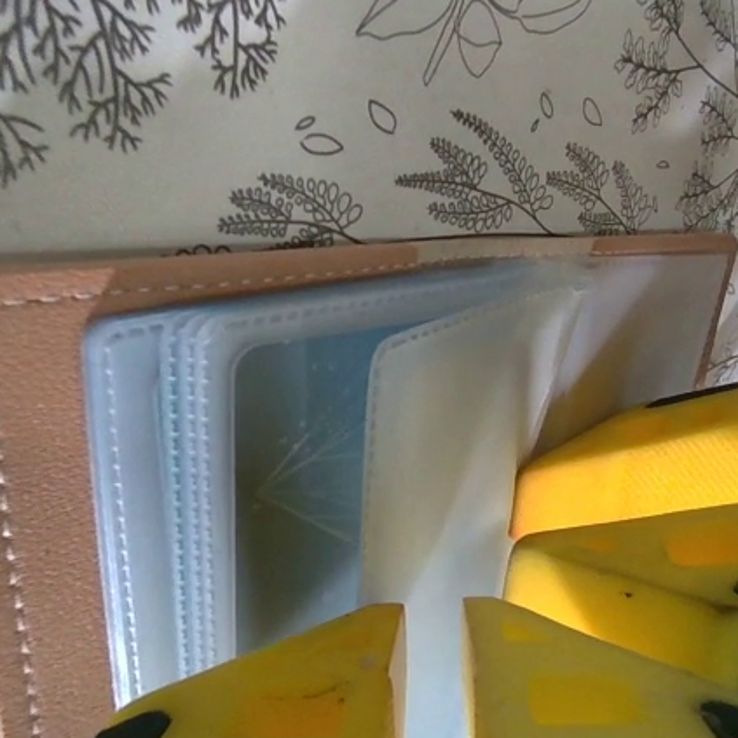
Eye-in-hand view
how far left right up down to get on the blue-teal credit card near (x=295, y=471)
1.8 centimetres left; 2.3 centimetres up
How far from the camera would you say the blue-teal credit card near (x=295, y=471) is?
8.9 centimetres
